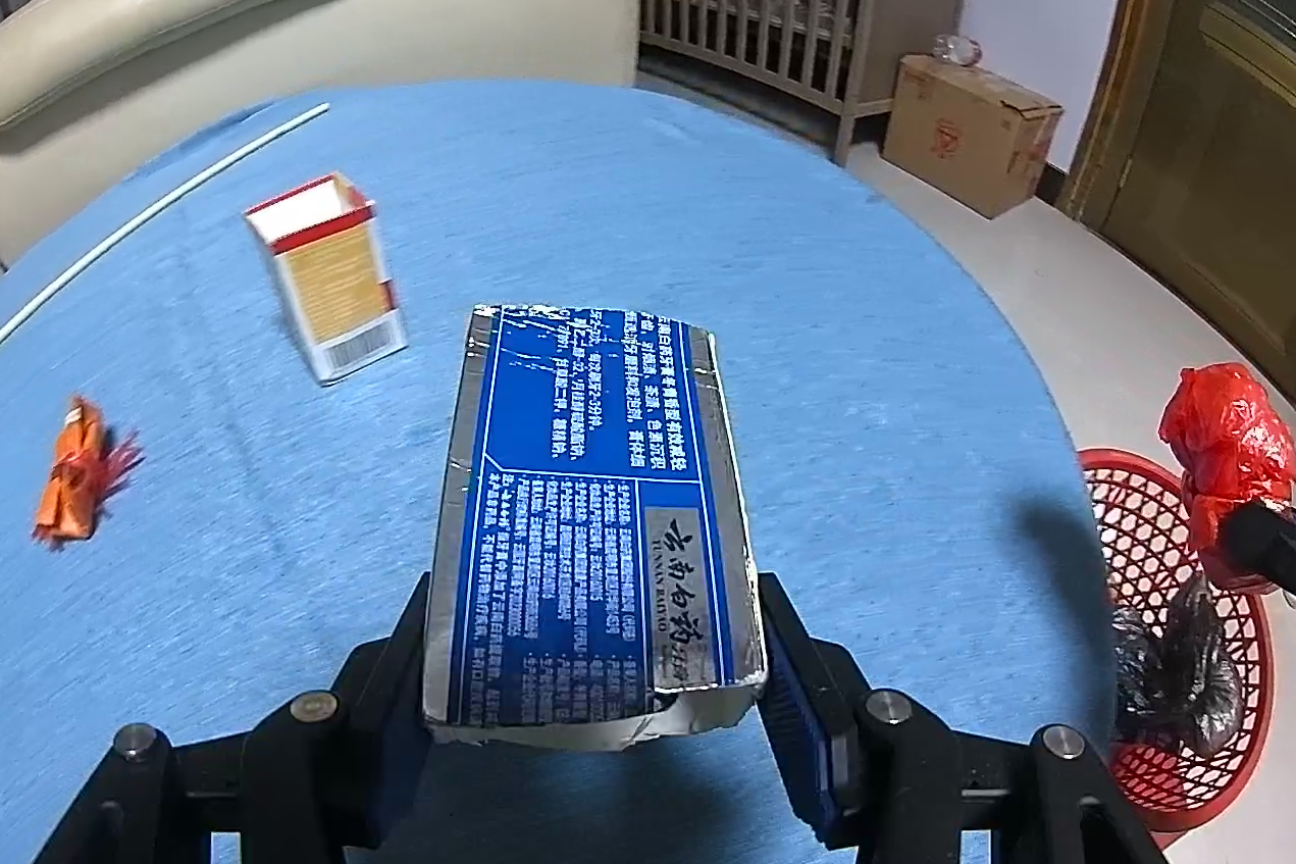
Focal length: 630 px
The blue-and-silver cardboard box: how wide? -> about 2.1 inches
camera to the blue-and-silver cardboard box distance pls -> about 4.0 inches
